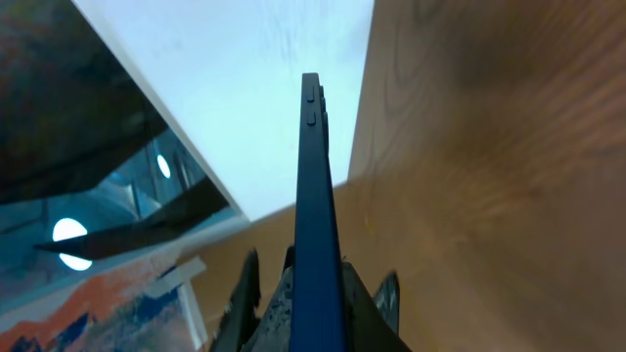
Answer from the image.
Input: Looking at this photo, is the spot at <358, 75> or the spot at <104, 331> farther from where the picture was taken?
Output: The spot at <104, 331>.
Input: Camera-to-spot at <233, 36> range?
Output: About 43.4 cm.
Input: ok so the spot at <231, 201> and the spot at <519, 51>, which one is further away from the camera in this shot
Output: The spot at <231, 201>.
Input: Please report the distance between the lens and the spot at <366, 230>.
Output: About 99.8 cm.
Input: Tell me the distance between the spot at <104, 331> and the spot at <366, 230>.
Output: About 80.5 cm.
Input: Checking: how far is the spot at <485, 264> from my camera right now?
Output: About 46.7 cm.
